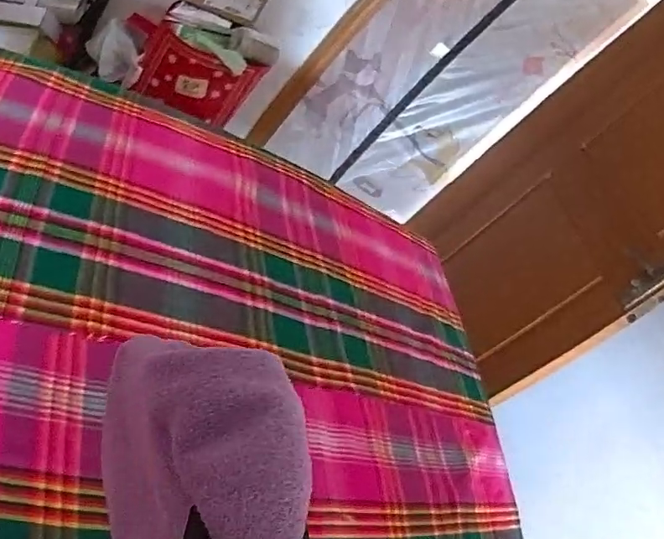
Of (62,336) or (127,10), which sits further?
(127,10)

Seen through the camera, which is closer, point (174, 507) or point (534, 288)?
point (174, 507)

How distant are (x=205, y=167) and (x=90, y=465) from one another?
0.355 metres

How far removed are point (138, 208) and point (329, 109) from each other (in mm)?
1550

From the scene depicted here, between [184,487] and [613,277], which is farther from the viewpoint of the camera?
[613,277]

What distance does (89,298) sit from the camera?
343 mm

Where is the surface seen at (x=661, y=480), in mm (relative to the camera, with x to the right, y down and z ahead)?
(928, 498, 1126)

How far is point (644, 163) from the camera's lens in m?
1.301

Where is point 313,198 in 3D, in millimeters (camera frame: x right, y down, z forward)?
(-22, -90, 650)

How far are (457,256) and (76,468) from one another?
1.720m

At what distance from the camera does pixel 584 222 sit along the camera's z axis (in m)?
1.398

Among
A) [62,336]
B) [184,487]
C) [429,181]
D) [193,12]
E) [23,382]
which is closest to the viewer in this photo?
[184,487]

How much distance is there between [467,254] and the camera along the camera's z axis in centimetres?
182.3

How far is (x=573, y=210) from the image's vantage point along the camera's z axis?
1.462 metres

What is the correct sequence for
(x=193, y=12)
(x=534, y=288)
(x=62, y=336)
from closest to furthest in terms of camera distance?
1. (x=62, y=336)
2. (x=193, y=12)
3. (x=534, y=288)

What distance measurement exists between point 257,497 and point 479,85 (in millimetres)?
2012

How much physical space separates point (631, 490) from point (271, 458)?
147.5 centimetres

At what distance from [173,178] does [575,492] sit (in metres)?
1.403

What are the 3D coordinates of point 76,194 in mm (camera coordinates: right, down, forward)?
(-209, -72, 398)

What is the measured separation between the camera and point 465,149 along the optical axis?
6.790ft

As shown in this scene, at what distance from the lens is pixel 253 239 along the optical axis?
51.5 cm

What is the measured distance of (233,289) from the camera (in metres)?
0.448

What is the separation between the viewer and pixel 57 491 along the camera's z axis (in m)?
0.244
